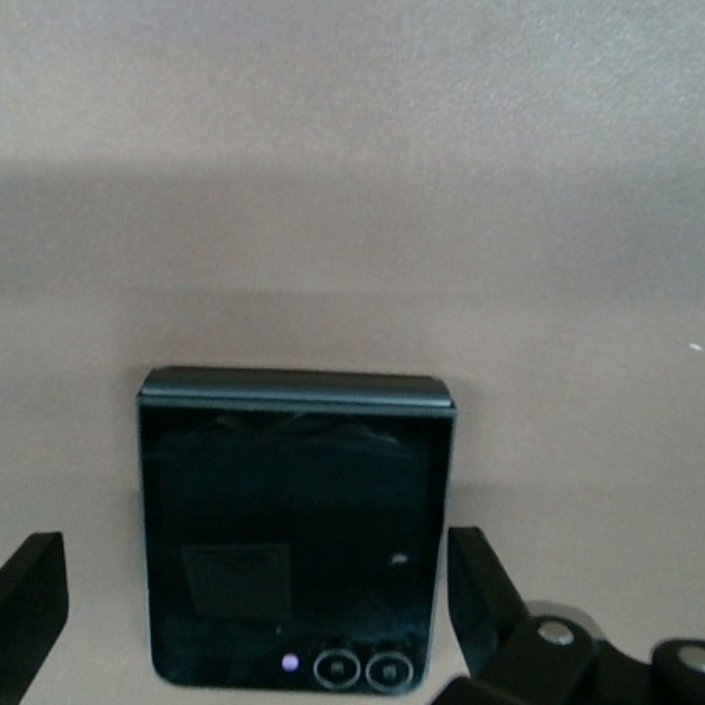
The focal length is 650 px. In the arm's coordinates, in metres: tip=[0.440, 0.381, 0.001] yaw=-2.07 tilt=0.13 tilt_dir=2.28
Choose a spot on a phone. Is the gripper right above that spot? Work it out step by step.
Phone: pixel (295, 531)
Going straight down, the gripper lands at: (257, 541)
Error right in the picture ≈ 0.010 m
Error up in the picture ≈ 0.011 m
Picture right, in the arm's axes = (cos(yaw), sin(yaw)) = (cos(-2.07), sin(-2.07)) = (-0.479, -0.878)
Picture up, in the arm's axes = (-sin(yaw), cos(yaw)) = (0.878, -0.479)
Move = error right · picture right + error up · picture up = 0.010 · (-0.479, -0.878) + 0.011 · (0.878, -0.479) = (0.005, -0.014) m
New position = tip + move = (0.440, 0.381) + (0.005, -0.014) = (0.445, 0.367) m
Length of the move = √(0.005² + (-0.014)²) = 0.015 m
Lined up (within 0.02 m)? 0.015 < 0.02, so yes
